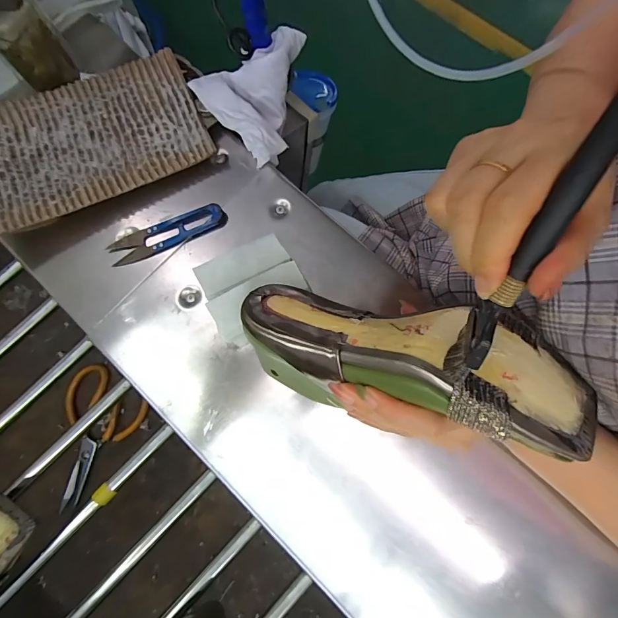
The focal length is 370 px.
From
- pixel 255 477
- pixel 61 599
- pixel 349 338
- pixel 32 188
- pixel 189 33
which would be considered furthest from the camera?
pixel 189 33

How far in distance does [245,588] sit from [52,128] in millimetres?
599

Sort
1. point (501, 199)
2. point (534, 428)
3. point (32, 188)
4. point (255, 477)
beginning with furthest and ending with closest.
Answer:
point (255, 477) > point (32, 188) > point (534, 428) > point (501, 199)

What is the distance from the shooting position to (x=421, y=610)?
2.463 ft

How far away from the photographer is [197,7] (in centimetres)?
150.8

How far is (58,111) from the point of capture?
0.373 meters

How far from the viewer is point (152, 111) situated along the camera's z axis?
1.226 feet

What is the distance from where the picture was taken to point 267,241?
14.07 inches

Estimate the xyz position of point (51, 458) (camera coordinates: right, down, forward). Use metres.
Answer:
(-0.259, 0.151, 0.374)

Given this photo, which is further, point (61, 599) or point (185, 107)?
point (61, 599)

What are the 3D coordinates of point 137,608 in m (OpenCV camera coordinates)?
(-0.235, 0.410, 0.508)

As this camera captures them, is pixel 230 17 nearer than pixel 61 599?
Yes

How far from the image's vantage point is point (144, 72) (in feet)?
1.259

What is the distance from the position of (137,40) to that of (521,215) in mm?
888

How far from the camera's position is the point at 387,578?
780 mm

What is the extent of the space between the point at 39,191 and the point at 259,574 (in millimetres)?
539

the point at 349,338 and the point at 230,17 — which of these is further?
the point at 230,17

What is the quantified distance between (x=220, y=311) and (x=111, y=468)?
0.371 m

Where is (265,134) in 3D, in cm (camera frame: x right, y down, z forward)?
(-4.4, -17.5, 37.1)

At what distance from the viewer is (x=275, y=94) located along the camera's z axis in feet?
1.273

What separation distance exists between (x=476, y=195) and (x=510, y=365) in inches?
4.03

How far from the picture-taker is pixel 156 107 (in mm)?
376

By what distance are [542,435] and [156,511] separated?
51.0 cm
